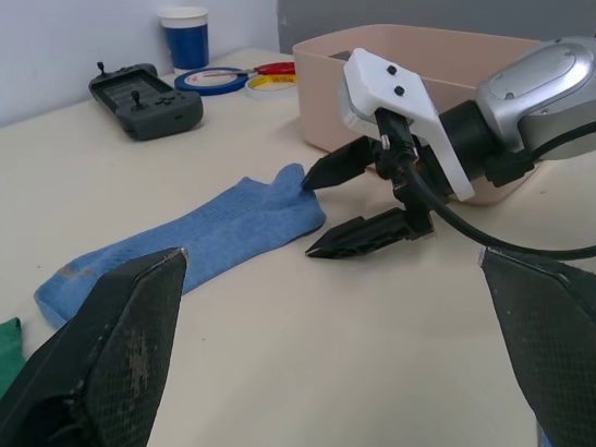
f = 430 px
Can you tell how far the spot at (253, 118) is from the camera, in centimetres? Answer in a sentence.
The range from the camera to the spot at (253, 118) is 55.5 cm.
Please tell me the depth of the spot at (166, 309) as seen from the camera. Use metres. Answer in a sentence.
The spot at (166, 309) has a depth from the camera of 0.086 m.
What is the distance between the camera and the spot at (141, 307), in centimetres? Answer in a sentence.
The spot at (141, 307) appears at a camera distance of 7.2 cm.
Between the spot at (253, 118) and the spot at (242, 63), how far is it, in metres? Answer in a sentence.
The Euclidean distance from the spot at (242, 63) to the spot at (253, 118) measures 0.284 m.
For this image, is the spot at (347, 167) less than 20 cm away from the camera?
No.
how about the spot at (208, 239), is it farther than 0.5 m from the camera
No.
